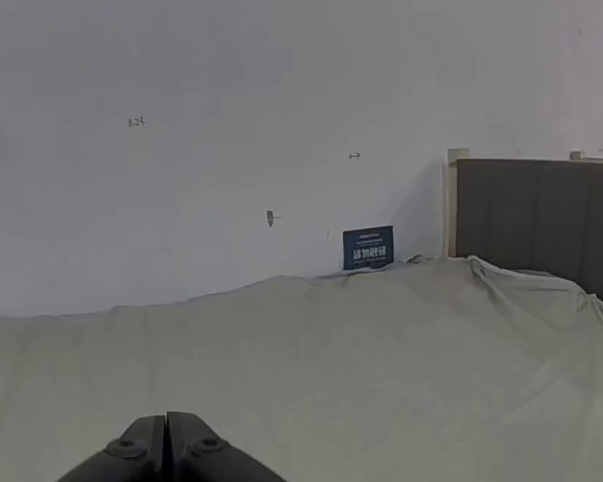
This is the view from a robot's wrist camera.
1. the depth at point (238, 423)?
About 19.6 in from the camera.
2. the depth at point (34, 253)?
About 35.6 in from the camera.
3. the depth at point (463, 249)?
About 48.1 in from the camera.
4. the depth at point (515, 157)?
About 58.6 in from the camera.
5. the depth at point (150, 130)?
About 38.6 in from the camera.
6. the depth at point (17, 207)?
About 34.3 in from the camera.
